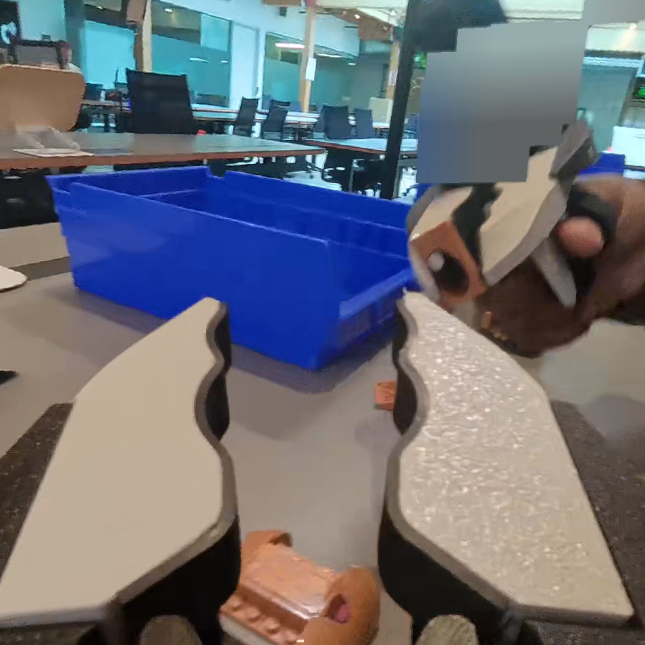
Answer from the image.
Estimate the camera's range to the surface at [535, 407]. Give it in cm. 9.1 cm.
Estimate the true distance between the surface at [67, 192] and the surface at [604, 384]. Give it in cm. 46.9 cm.
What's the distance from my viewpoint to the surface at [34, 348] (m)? 0.392 m.
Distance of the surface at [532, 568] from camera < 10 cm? Yes.
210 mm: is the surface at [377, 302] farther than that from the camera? Yes.
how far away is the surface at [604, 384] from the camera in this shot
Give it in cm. 43.7 cm.
